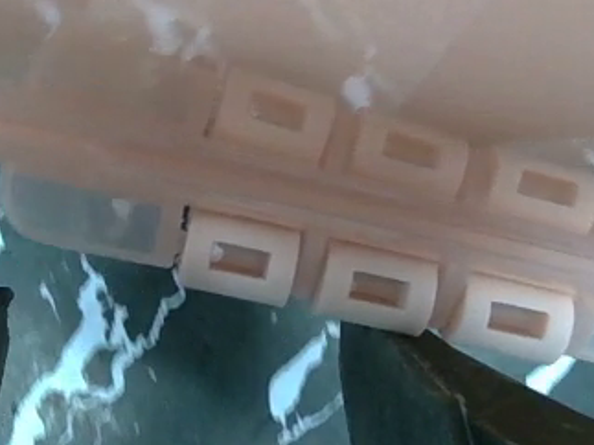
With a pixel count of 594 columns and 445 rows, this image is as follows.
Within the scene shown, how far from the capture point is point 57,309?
0.718ft

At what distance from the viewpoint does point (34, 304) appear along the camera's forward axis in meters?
0.218

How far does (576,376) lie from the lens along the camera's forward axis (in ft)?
0.775

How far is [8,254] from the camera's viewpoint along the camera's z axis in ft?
0.708

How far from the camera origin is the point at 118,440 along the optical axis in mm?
223

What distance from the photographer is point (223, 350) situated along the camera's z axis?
0.225 meters

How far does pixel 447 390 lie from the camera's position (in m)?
0.094
